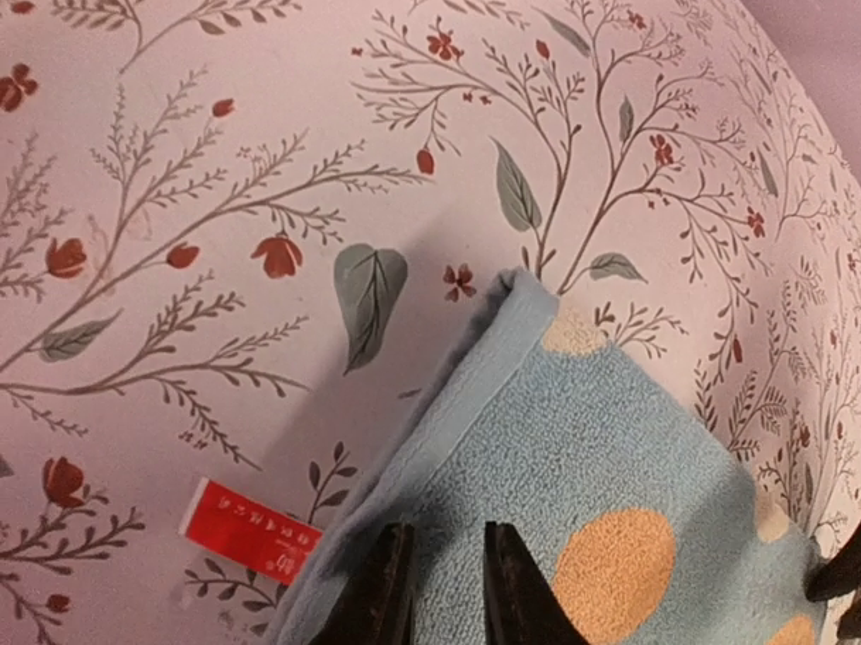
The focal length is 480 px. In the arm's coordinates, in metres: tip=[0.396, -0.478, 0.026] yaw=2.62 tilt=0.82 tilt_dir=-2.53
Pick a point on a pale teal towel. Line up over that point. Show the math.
Pale teal towel: pixel (542, 432)
Spot straight below the gripper: (433, 535)
Error right in the image ≈ 0.029 m
Error up in the image ≈ 0.025 m
Image right, in the arm's axes = (cos(yaw), sin(yaw)) = (cos(2.62), sin(2.62)) = (-0.867, 0.498)
Image up, in the arm's axes = (-sin(yaw), cos(yaw)) = (-0.498, -0.867)
Move = error right × image right + error up × image up = 0.029 × (-0.867, 0.498) + 0.025 × (-0.498, -0.867) = (-0.038, -0.007) m
Target = tip + move = (0.396, -0.478) + (-0.038, -0.007) = (0.358, -0.485) m
Length of the move = √((-0.038)² + (-0.007)²) = 0.039 m
Already lined up (within 0.02 m)? 0.039 ≥ 0.02, so no
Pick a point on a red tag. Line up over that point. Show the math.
Red tag: pixel (236, 528)
Spot straight below the gripper: (433, 535)
Error right in the image ≈ -0.044 m
Error up in the image ≈ 0.000 m
Image right, in the arm's axes = (cos(yaw), sin(yaw)) = (cos(2.62), sin(2.62)) = (-0.867, 0.498)
Image up, in the arm's axes = (-sin(yaw), cos(yaw)) = (-0.498, -0.867)
Move = error right × image right + error up × image up = -0.044 × (-0.867, 0.498) + 0.000 × (-0.498, -0.867) = (0.038, -0.022) m
Target = tip + move = (0.396, -0.478) + (0.038, -0.022) = (0.434, -0.500) m
Length of the move = √(0.038² + (-0.022)²) = 0.044 m
Already lined up (within 0.02 m)? 0.044 ≥ 0.02, so no
